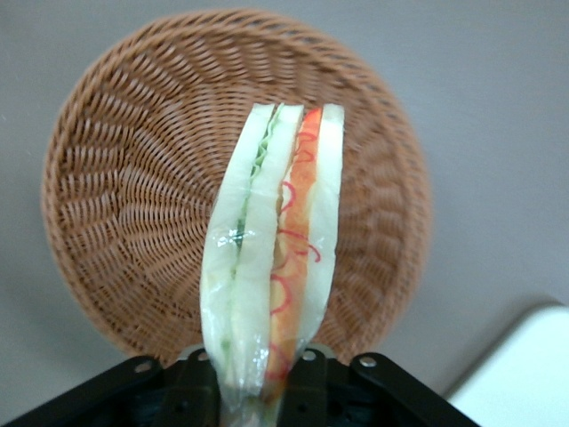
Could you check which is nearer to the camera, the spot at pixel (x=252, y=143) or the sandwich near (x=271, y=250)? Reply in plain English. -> Going with the sandwich near (x=271, y=250).
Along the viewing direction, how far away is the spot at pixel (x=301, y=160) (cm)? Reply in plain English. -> Roughly 14.5 cm from the viewpoint.
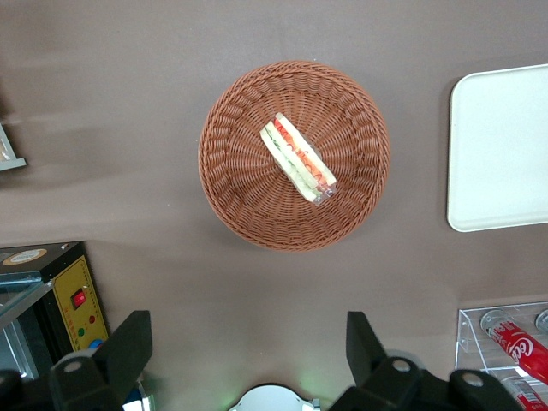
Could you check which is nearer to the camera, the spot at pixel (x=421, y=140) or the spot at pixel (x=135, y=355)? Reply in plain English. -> Going with the spot at pixel (x=135, y=355).
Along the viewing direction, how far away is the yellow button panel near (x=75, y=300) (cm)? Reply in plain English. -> Roughly 56.9 cm from the viewpoint.
